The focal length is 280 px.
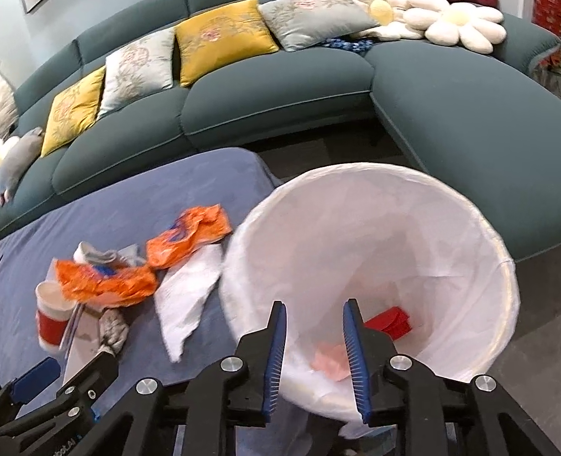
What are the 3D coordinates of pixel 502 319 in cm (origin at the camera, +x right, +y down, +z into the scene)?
(17.4, 7.2, 16.4)

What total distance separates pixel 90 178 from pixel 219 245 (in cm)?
98.8

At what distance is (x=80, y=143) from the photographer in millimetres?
1027

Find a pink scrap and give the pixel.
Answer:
(332, 355)

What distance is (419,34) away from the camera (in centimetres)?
99.4

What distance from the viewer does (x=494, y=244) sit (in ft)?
0.683

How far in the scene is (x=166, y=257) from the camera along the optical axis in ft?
1.194

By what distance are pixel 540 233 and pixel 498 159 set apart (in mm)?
185

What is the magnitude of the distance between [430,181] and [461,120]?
45.3 centimetres

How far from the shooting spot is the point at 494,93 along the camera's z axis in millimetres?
600

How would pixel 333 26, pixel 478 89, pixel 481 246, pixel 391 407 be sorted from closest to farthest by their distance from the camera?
pixel 391 407 → pixel 481 246 → pixel 478 89 → pixel 333 26

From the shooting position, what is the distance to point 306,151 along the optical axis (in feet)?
3.995

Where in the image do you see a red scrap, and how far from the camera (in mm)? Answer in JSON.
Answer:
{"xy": [391, 322], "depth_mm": 393}

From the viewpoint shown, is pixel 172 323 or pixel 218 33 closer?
pixel 172 323

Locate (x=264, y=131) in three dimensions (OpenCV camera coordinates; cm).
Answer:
(-6.3, -35.5, 100.3)

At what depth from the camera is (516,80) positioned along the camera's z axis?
0.650 metres

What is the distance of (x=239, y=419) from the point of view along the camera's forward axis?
0.216 feet

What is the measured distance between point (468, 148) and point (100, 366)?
2.232ft

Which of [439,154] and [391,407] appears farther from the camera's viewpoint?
[439,154]

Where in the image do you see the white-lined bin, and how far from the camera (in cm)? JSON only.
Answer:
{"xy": [494, 290], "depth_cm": 19.6}
